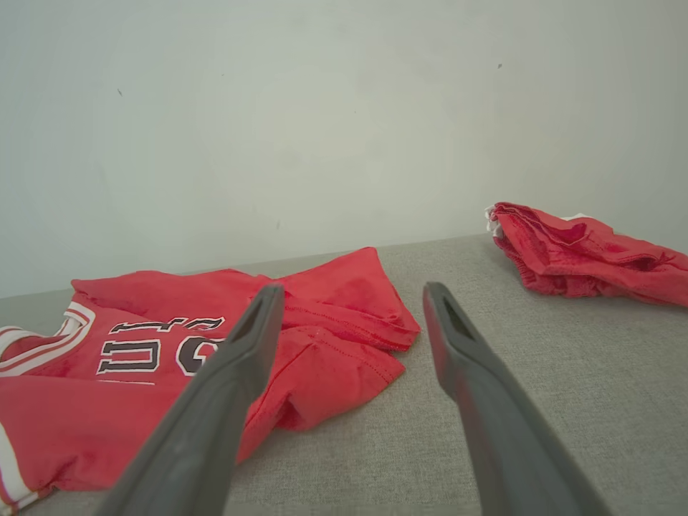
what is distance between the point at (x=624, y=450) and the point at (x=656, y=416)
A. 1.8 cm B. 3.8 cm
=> B. 3.8 cm
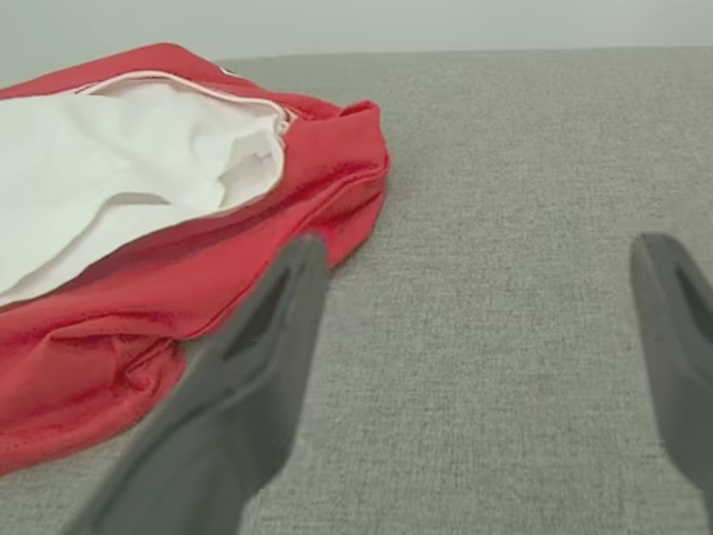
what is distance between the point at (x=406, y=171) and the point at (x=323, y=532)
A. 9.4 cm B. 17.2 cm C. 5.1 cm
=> B. 17.2 cm
